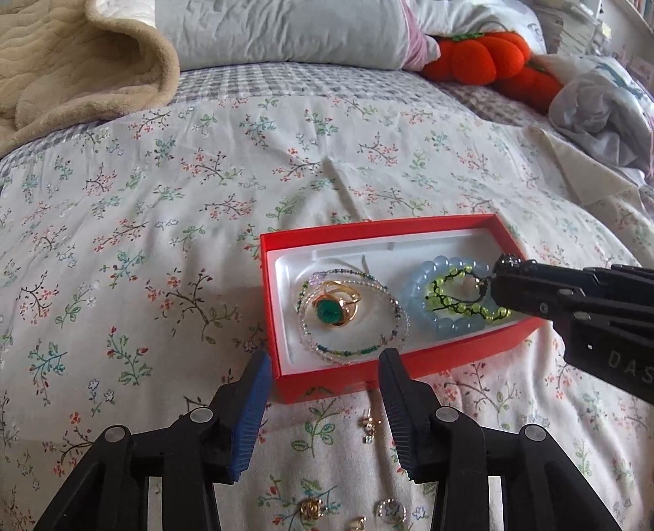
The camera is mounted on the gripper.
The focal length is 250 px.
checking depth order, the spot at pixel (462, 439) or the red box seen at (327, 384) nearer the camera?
spot at pixel (462, 439)
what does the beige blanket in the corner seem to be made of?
it looks like a soft, fleecy fabric.
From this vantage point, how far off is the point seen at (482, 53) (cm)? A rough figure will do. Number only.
53
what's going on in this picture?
black robot grippers are reaching around a red-rimmed box of bracelets and other jewelry on a bed with floral bedding, with a few small jewelry pieces lying outside the box.
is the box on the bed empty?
no, there's jewelry in it
